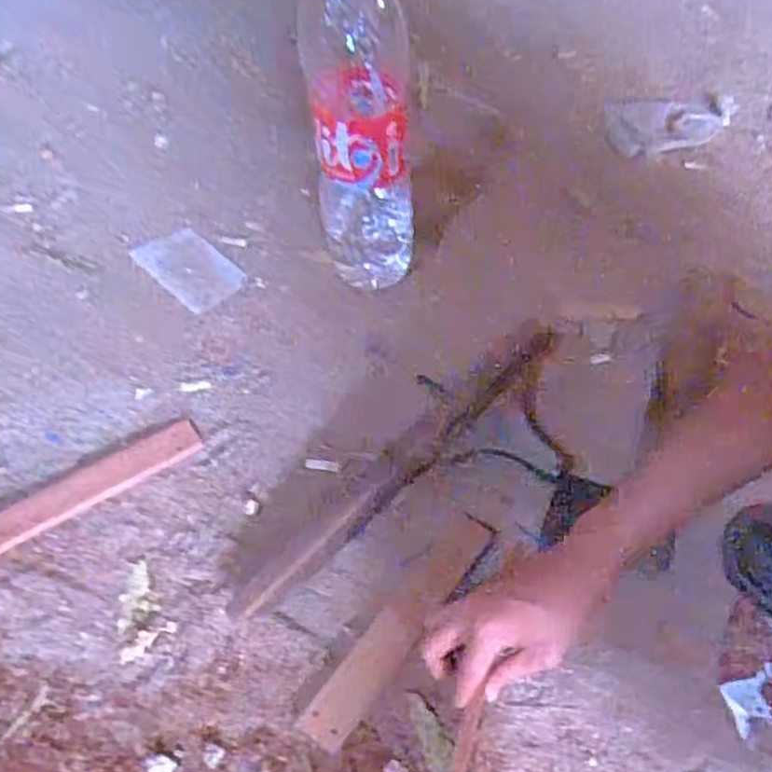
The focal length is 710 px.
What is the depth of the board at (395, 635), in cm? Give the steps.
Endpoints: (478, 521), (305, 740)
Actual size ≈ 22.5 cm
Size in pixels = √((478 − 305)² + (740 − 521)²) = 279 px
Depth = focal length × actual size / size in pixels = 710 × 22.5 / 279 = 57.3 cm
